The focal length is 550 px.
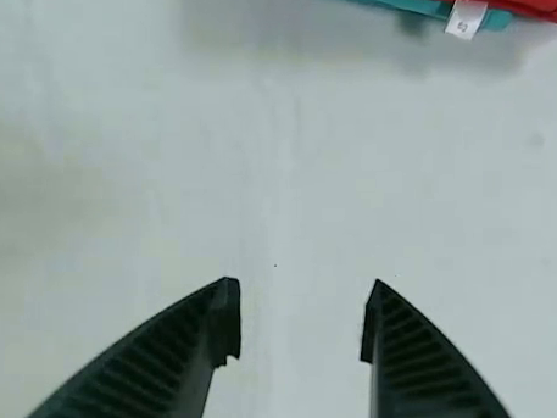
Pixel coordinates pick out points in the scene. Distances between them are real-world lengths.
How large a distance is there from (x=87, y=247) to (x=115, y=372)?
14.0 cm

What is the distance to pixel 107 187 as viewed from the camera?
0.755ft

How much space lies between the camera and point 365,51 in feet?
0.827

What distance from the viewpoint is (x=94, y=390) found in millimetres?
92

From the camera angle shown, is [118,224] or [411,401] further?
[118,224]

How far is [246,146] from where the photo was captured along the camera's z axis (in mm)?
241

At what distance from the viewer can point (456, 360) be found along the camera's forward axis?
103mm

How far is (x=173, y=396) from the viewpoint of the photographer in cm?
9.4

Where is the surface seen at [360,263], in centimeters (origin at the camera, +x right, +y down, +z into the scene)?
(3.6, 2.5, 24.5)

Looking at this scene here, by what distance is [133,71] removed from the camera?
0.771 feet

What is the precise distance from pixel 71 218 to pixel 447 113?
174 millimetres

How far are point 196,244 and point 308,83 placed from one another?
8.7 centimetres

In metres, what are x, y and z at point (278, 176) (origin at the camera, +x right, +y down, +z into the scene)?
(0.000, -0.015, 0.242)

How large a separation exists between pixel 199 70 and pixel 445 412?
0.188 metres

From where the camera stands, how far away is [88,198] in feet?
0.750

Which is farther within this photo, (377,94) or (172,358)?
(377,94)

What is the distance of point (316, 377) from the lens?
239 mm

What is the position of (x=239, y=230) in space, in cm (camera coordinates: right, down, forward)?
(-1.7, 1.0, 23.8)

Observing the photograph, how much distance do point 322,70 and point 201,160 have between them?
6.8 cm

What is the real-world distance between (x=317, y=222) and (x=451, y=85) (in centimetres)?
9.0

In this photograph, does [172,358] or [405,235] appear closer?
[172,358]
